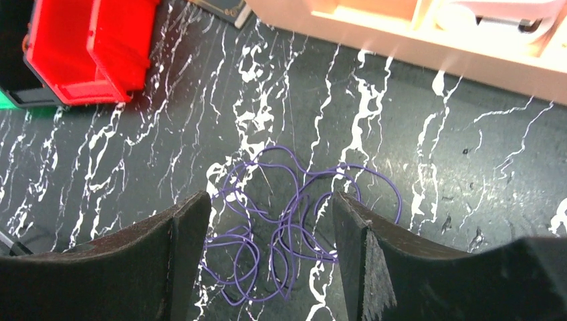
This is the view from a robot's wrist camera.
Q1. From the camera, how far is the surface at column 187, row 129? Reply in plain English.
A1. Seen from the camera, the surface at column 187, row 129 lies at a depth of 0.333 m.

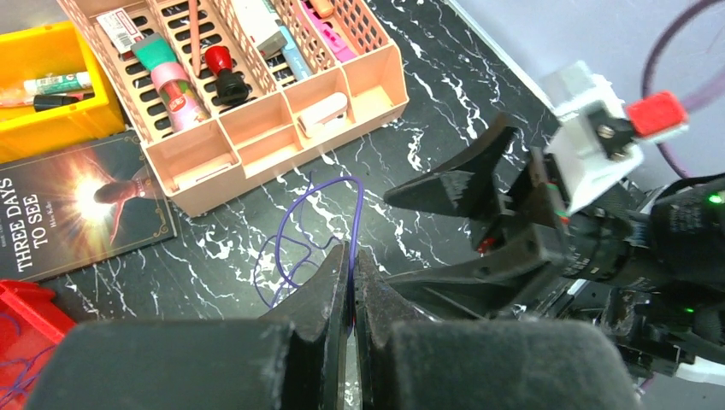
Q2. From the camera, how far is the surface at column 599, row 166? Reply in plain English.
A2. Seen from the camera, the surface at column 599, row 166 lies at a depth of 0.201 m.

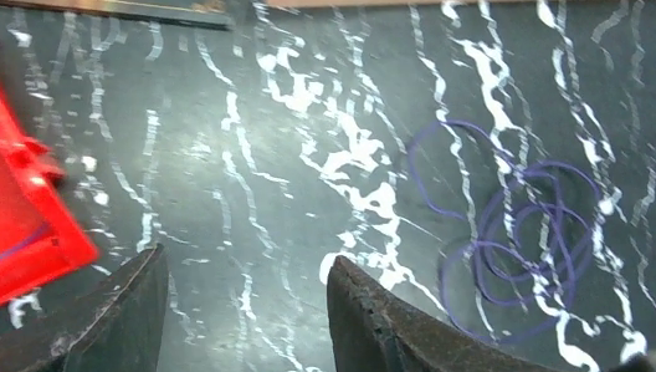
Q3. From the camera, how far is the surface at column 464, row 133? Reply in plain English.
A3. Seen from the camera, the surface at column 464, row 133 lies at a depth of 0.370 m.

